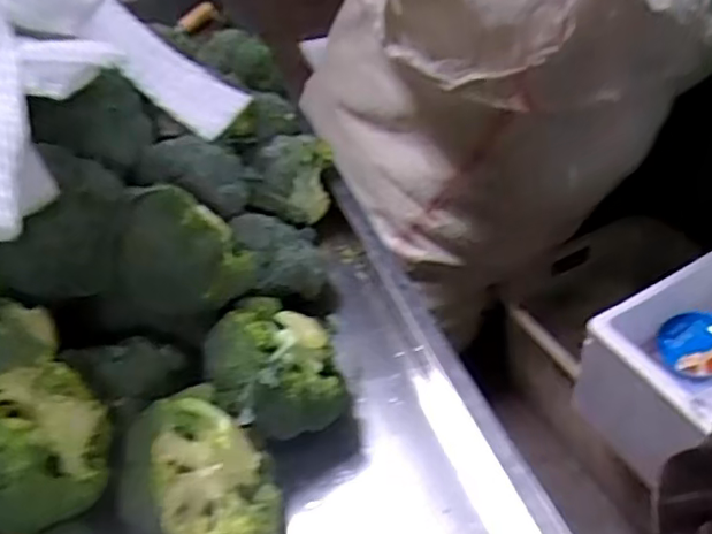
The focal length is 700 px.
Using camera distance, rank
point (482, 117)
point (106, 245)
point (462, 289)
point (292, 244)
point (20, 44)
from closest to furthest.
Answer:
point (20, 44)
point (106, 245)
point (292, 244)
point (482, 117)
point (462, 289)

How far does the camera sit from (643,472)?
40.53 inches

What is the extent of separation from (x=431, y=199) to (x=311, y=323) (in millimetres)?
634

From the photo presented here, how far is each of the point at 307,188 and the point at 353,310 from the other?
15.5 cm

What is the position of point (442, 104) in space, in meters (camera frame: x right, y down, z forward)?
(0.135, -0.255, 1.100)

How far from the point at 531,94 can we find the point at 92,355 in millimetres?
681

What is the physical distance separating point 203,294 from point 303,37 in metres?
1.719

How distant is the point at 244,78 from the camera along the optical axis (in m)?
0.925

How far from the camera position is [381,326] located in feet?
2.338

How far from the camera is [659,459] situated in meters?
1.015

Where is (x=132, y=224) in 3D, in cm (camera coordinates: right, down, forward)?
(-16.7, -3.1, 52.7)

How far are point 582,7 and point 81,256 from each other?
659mm

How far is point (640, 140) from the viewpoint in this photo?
105.6cm

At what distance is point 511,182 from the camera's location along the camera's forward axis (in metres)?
1.057

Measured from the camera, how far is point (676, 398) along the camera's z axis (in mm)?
945

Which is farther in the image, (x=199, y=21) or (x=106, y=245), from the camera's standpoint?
(x=199, y=21)

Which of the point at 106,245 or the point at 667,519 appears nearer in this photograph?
the point at 667,519

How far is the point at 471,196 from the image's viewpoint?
110.2 centimetres

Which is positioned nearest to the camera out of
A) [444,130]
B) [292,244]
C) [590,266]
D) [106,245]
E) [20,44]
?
[20,44]

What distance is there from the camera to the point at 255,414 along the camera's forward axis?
0.543 metres

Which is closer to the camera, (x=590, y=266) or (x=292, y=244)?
(x=292, y=244)

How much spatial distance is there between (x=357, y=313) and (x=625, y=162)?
0.589 m

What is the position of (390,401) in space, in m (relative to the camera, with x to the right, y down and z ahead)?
(0.031, 0.122, 0.639)
